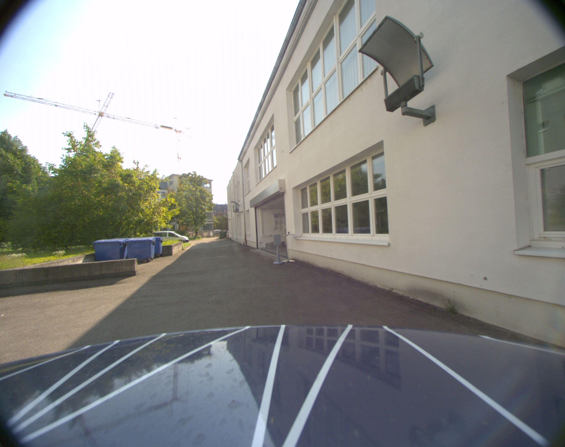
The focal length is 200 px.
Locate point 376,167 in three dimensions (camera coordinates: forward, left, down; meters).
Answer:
(4.85, -2.28, -1.43)

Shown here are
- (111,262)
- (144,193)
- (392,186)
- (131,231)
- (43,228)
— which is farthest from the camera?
(144,193)

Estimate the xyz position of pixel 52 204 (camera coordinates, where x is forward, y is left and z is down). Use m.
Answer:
(12.60, 14.69, -1.32)

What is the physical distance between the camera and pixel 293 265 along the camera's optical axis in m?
8.11

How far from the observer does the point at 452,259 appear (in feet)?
9.60

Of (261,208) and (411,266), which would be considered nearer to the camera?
(411,266)

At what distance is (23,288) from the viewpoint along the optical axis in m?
5.75

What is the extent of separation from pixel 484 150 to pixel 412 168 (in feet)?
3.17

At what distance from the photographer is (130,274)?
6.67 meters

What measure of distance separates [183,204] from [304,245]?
146ft

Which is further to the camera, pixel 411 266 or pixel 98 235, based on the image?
pixel 98 235

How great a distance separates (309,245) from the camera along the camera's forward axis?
23.6 feet

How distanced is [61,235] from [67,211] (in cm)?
183

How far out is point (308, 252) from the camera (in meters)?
7.29

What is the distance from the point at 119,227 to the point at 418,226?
18816 millimetres

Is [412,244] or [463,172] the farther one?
[412,244]

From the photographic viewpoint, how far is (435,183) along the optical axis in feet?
10.1

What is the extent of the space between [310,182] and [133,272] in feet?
22.3

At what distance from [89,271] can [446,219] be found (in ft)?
30.6

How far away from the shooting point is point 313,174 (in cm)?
657

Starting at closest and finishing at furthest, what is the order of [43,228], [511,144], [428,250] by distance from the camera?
[511,144], [428,250], [43,228]

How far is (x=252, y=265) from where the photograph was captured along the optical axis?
8.76m

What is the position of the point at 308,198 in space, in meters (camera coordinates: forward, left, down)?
(7.77, -1.00, -1.08)
